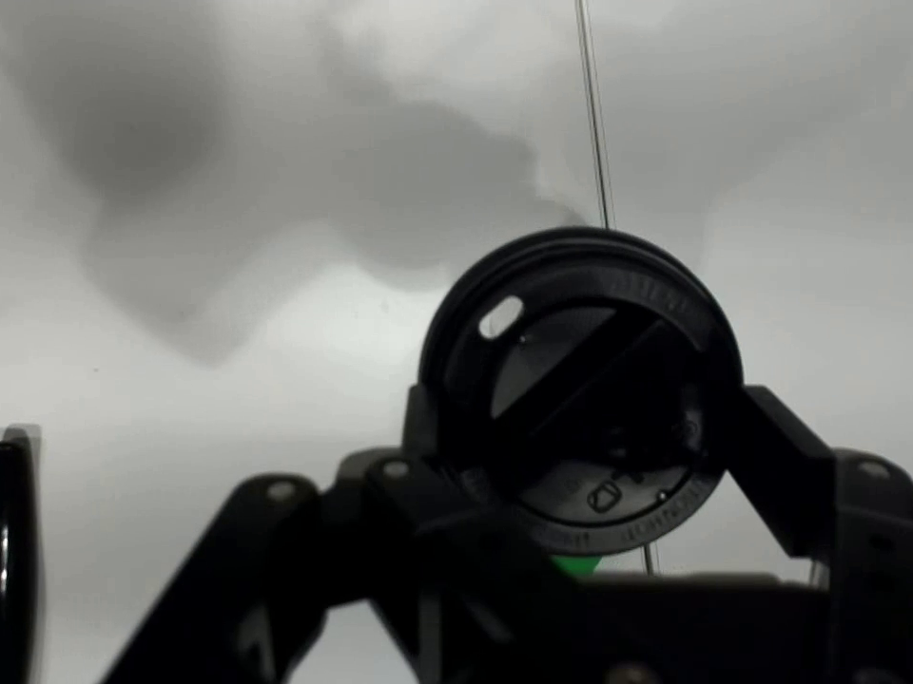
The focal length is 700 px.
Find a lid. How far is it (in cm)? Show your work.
Pixel: (592, 313)
Opposite edges: (453, 287), (717, 483)
Apparent size = √((717 - 453)² + (483 - 287)²) = 329 px
Real size ≈ 7.6 cm
Distance = focal length · real size / apparent size = 700 · 7.6 / 329 = 16.2 cm
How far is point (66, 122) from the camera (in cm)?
29.0
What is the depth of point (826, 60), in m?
0.35
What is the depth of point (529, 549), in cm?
9.3
